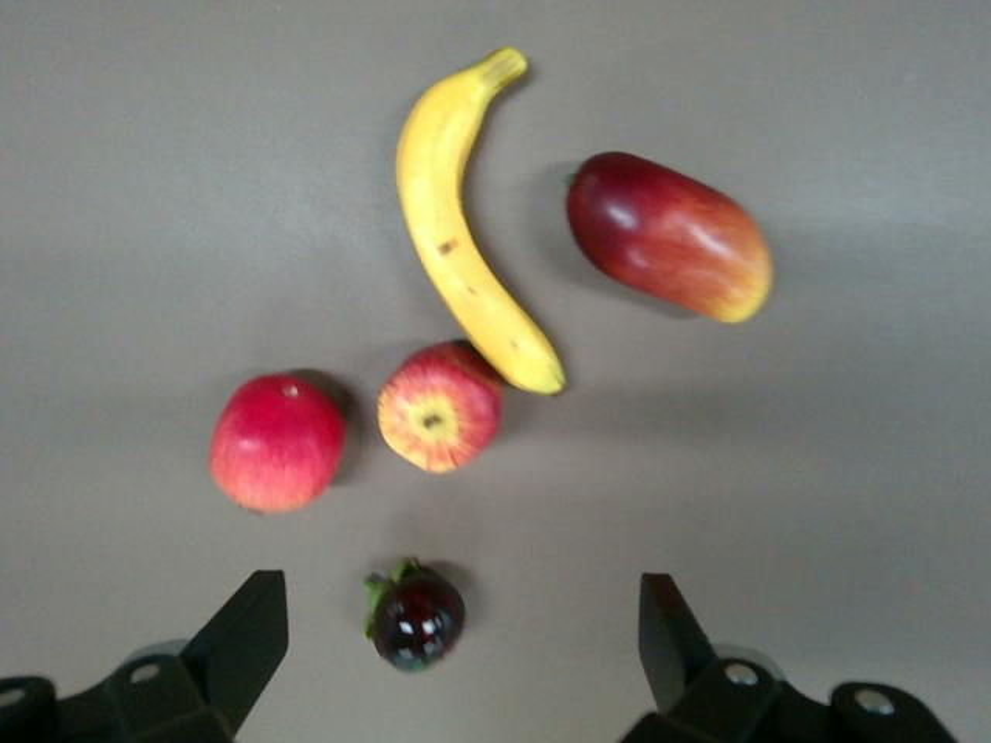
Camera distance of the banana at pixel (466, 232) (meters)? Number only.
0.330
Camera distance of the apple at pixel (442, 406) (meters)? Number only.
0.321
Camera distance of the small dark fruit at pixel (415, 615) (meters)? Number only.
0.372
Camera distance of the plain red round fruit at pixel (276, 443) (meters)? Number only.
0.327
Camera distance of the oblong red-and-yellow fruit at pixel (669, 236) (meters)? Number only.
0.298
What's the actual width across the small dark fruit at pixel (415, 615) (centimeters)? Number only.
6.1
